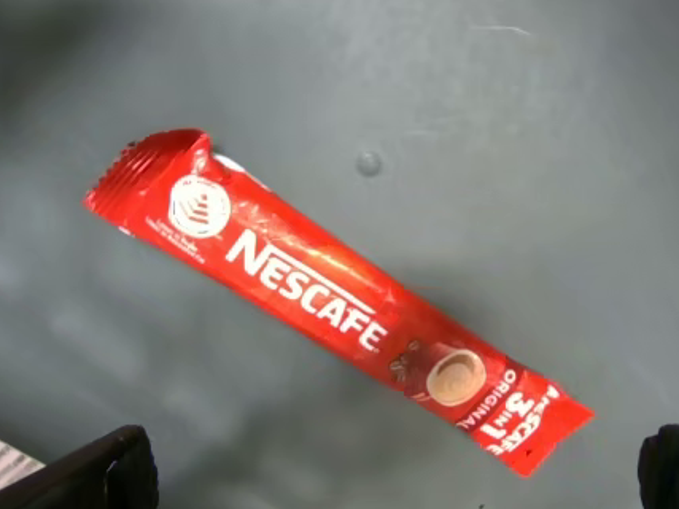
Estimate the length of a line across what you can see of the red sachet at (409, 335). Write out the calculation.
Real size ≈ 16.0 cm
Edge pixels: (121, 155), (569, 435)
Apparent size = sqrt((569 - 121)^2 + (435 - 155)^2) = 528 px
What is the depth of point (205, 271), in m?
0.133
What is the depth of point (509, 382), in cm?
16.2
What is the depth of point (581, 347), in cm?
16.8
